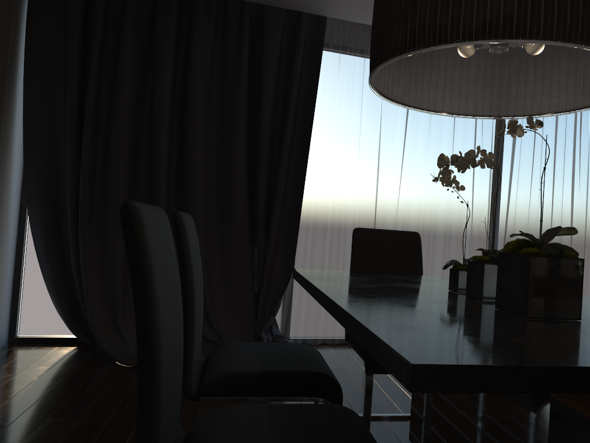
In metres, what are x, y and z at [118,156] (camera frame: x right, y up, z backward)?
(-1.19, 0.44, -3.63)

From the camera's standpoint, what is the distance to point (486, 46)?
123 cm

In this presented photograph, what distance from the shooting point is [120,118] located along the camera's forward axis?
3.65 m

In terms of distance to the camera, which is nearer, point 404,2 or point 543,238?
point 543,238

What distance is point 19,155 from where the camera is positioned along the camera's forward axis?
373 centimetres

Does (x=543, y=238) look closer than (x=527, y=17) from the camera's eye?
No

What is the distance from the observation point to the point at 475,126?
14.6 feet

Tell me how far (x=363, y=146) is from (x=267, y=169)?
34.6 inches

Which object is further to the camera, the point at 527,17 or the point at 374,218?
the point at 374,218

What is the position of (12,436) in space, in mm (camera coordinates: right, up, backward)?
(-1155, -886, -2260)

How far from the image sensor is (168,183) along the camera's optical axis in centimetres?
382

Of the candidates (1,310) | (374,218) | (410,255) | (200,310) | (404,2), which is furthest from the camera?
(374,218)

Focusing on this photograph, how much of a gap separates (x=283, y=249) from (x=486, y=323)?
3008mm

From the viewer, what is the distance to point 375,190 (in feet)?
14.1

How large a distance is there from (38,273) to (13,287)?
18 cm

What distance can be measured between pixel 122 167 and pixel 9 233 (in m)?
0.86

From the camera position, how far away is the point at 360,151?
14.1 feet

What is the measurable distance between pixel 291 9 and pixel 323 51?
62 cm

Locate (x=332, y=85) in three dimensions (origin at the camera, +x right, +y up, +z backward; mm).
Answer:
(310, 1116, -4187)

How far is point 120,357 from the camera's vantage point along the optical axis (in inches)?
133

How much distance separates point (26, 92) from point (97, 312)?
1.54m

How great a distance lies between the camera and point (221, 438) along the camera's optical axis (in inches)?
43.8

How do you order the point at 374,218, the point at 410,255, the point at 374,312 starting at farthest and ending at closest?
the point at 374,218
the point at 410,255
the point at 374,312
